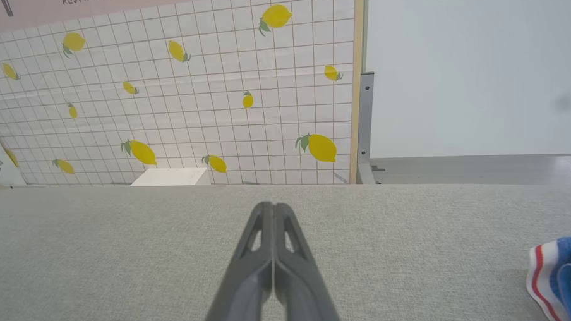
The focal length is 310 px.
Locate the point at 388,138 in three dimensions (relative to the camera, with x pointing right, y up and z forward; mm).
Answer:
(349, 72, 1088)

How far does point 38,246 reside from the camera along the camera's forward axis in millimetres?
338

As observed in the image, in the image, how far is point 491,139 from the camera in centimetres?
106.3

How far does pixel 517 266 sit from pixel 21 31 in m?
1.246

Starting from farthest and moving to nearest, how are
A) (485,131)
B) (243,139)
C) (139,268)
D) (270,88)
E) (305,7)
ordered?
(485,131) → (243,139) → (270,88) → (305,7) → (139,268)

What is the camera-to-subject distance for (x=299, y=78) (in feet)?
2.808

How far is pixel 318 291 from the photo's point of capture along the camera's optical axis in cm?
7.2

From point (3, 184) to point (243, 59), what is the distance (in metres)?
1.163

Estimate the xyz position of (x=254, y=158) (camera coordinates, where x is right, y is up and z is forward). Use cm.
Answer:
(-9.6, 0.6, 97.7)

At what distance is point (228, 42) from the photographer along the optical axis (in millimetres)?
833

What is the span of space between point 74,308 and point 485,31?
1115 mm

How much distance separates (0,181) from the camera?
1.161 meters

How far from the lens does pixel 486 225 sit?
33.0 cm

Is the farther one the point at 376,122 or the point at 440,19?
the point at 376,122

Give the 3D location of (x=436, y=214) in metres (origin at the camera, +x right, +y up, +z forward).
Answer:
(0.168, -0.061, 0.355)

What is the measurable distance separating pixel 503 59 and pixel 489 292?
0.929m

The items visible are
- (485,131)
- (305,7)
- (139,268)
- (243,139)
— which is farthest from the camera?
(485,131)

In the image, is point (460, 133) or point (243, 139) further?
point (460, 133)

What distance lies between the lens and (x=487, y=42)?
93.1cm

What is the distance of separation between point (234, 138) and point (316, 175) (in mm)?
277

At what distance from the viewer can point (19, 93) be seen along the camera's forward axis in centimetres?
96.2

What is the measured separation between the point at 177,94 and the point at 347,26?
1.651 ft

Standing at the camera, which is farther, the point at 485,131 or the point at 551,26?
the point at 485,131
